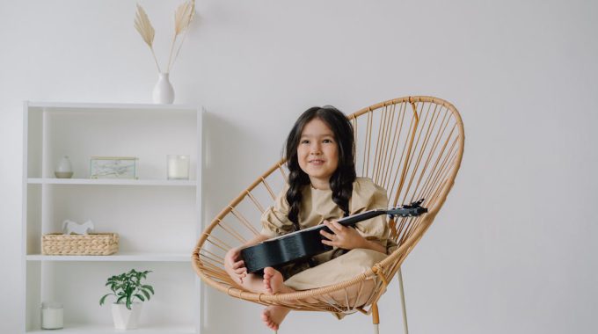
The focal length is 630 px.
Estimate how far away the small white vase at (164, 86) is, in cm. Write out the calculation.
Edge pixels: (163, 72), (163, 104)
Real size ≈ 12.1 cm
Size in pixels = 104 - 72 = 32 px
Distance from the camera = focal length · real size / size in pixels = 630 · 12.1 / 32 = 238.2 cm
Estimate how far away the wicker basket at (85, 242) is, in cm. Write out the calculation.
Edge pixels: (41, 244), (119, 244)
Real size ≈ 28.4 cm
Size in pixels = 119 - 41 = 78 px
Distance from the camera = focal length · real size / size in pixels = 630 · 28.4 / 78 = 229.4 cm
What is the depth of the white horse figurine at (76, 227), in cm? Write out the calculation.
Edge pixels: (62, 227), (94, 227)
Real size ≈ 12.0 cm
Size in pixels = 94 - 62 = 32 px
Distance from the camera = focal length · real size / size in pixels = 630 · 12.0 / 32 = 236.2 cm
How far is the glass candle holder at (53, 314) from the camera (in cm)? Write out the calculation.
Edge pixels: (52, 302), (52, 329)
Real size ≈ 10.0 cm
Size in pixels = 329 - 302 = 27 px
Distance from the camera = focal length · real size / size in pixels = 630 · 10.0 / 27 = 233.3 cm
